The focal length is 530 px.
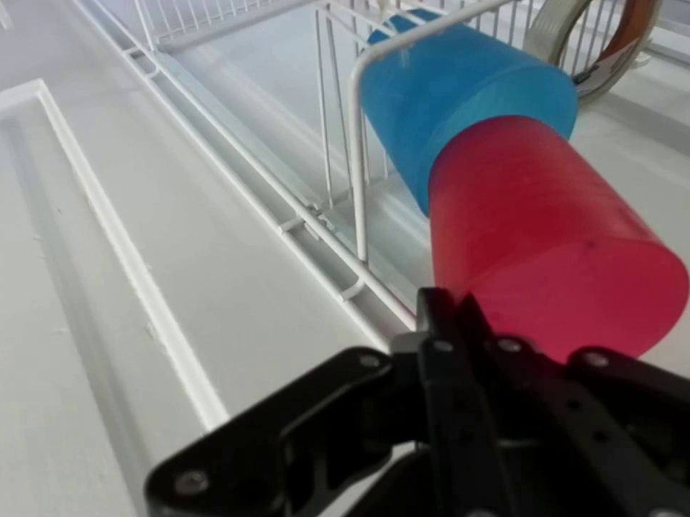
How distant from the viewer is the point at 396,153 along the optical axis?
22.7cm

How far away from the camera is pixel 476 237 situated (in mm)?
161

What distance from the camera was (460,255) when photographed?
16.3 centimetres

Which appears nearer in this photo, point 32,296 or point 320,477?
point 320,477

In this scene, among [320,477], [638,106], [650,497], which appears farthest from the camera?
[638,106]

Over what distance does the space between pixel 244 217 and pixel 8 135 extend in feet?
0.848

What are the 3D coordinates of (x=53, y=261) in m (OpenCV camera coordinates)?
(-0.183, 0.002, 0.335)

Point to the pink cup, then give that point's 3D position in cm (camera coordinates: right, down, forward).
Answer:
(543, 208), at (5.9, -1.5, 15.5)

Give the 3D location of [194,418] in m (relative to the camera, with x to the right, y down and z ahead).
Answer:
(-0.071, 0.076, 0.250)

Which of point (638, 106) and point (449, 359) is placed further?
point (638, 106)

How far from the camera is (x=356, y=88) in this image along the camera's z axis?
0.195m

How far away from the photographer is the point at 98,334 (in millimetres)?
290

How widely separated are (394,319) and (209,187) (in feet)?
0.555

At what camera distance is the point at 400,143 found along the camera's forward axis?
0.221 meters

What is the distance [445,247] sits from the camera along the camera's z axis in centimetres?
17.4

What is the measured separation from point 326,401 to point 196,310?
200 millimetres

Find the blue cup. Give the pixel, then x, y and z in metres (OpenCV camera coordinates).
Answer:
[463, 90], at (0.045, -0.063, 0.198)

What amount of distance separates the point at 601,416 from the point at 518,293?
6.3cm

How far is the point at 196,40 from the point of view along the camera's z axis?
0.524 metres
